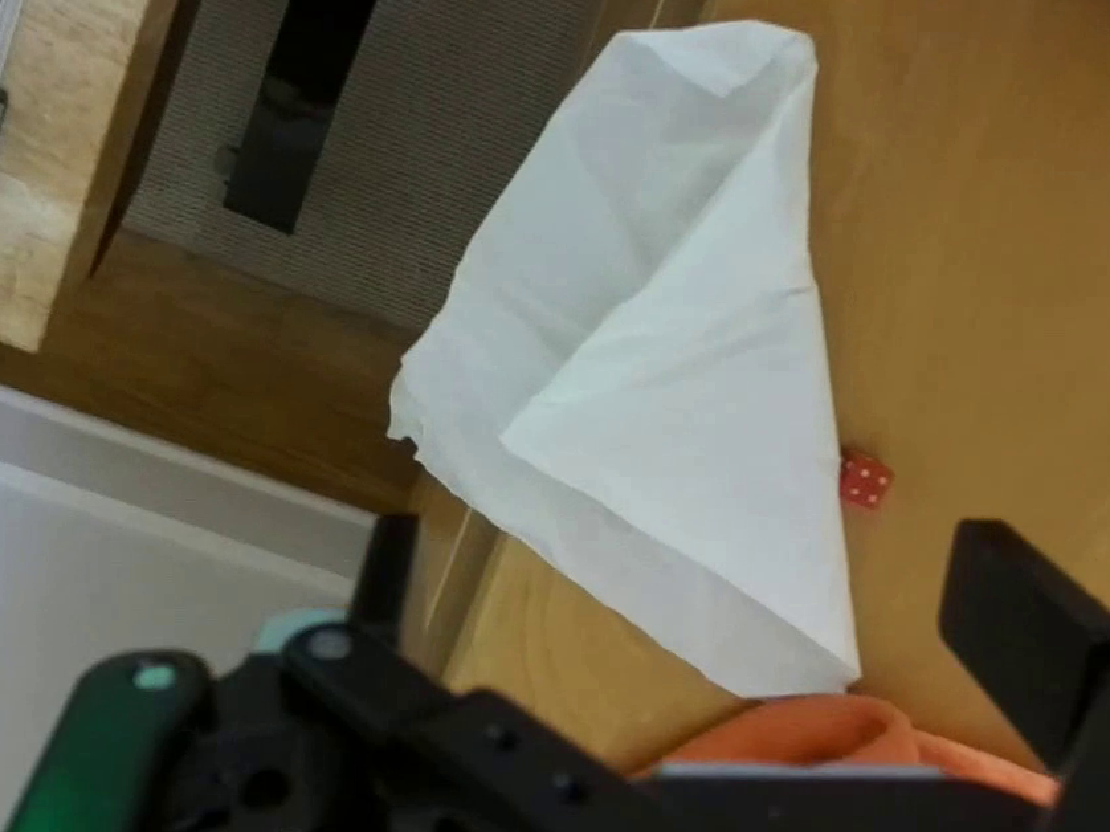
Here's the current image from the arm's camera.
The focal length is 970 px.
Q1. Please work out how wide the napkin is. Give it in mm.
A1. 144 millimeters

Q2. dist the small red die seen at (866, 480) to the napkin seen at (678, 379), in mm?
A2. 79 millimeters

